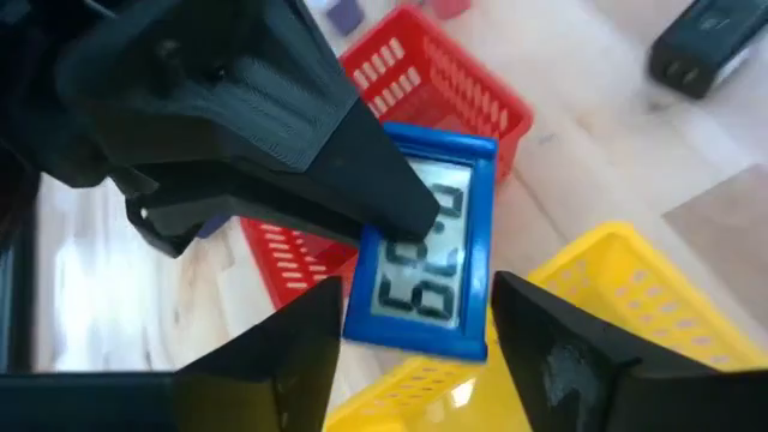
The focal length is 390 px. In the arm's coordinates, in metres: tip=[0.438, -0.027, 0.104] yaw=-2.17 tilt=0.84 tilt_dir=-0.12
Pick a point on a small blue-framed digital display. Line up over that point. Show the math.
Small blue-framed digital display: at (427, 251)
Spot straight below the gripper: (422, 287)
Error right in the image ≈ 0.006 m
Error up in the image ≈ 0.008 m
Image right, in the arm's axes = (cos(yaw), sin(yaw)) = (cos(-2.17), sin(-2.17)) = (-0.564, -0.826)
Image up, in the arm's axes = (-sin(yaw), cos(yaw)) = (0.826, -0.564)
Move = error right · image right + error up · image up = 0.006 · (-0.564, -0.826) + 0.008 · (0.826, -0.564) = (0.003, -0.009) m
Goal = tip + move = (0.438, -0.027) + (0.003, -0.009) = (0.441, -0.036) m
Length of the move = √(0.003² + (-0.009)²) = 0.009 m
Lined up before moving (within 0.02 m)? 0.009 < 0.02, so yes
